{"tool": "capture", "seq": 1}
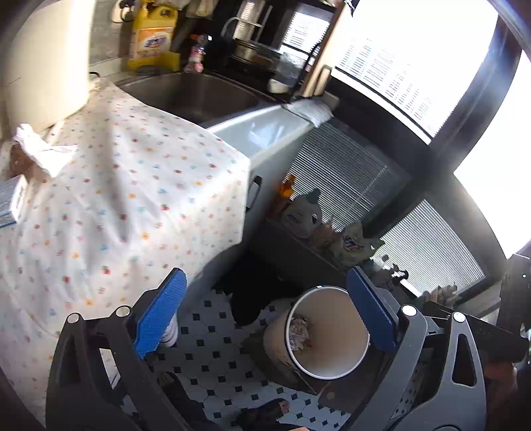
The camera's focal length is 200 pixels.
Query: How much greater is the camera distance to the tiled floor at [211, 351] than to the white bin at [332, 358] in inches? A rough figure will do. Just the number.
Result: 15
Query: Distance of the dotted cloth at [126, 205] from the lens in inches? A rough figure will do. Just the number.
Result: 7
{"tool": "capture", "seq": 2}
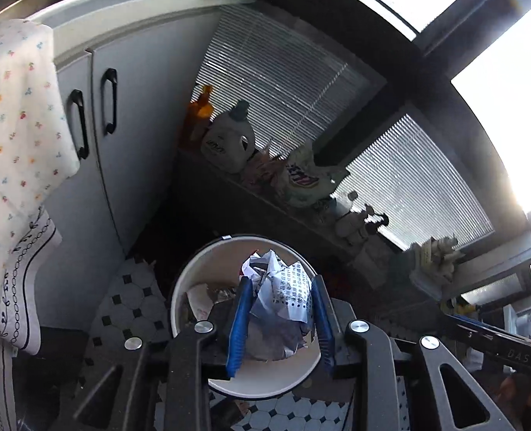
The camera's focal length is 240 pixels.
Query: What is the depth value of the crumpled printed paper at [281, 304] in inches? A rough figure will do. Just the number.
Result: 4
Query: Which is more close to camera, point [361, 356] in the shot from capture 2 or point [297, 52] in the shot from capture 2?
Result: point [361, 356] in the shot from capture 2
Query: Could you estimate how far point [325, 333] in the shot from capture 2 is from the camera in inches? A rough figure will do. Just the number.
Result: 3
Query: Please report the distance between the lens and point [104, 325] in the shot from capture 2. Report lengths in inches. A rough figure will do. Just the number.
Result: 28
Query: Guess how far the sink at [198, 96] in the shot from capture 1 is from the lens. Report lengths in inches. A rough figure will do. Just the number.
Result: 21
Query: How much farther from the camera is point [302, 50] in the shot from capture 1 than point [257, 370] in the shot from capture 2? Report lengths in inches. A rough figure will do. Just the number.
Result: 10
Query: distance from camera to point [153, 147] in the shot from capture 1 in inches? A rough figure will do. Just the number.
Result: 9
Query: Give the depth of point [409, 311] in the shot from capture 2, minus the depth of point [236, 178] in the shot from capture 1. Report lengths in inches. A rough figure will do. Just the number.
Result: 31
